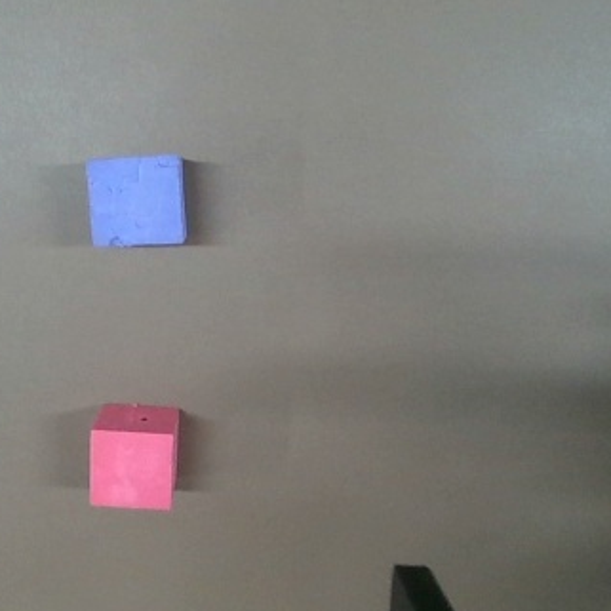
Operator: Scanning this photo from bottom to top, which do you reach first, the pinkish-red block at (132, 448) or the purple-blue block at (136, 195)?
Robot: the pinkish-red block
Operator: Compared with panning right, does panning the camera left carry more or less chance of the pinkish-red block at (132, 448) blocking the middle of the view?
Robot: more
Operator: Should someone push the purple-blue block at (136, 195) leftward, as the camera sees it, to bring it within the gripper's reach?
Robot: no
